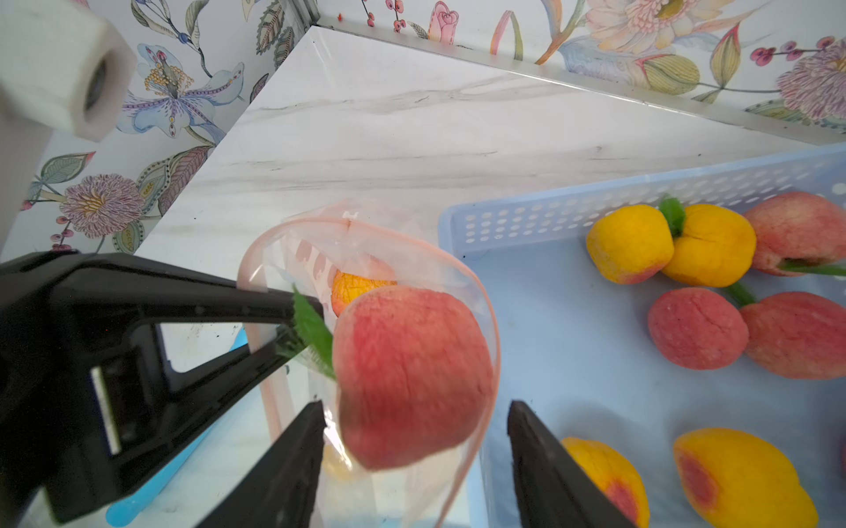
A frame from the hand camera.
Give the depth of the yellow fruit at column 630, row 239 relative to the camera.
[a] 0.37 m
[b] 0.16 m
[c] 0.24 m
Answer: c
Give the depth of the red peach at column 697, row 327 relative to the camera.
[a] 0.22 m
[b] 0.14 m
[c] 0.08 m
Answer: a
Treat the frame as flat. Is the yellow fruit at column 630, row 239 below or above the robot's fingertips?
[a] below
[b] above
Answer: b
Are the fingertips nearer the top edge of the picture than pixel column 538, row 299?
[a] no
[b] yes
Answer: a
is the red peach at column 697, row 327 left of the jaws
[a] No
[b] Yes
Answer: a
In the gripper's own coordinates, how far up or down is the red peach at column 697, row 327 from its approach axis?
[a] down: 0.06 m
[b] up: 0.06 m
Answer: a
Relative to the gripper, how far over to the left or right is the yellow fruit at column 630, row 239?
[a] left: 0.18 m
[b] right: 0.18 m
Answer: b
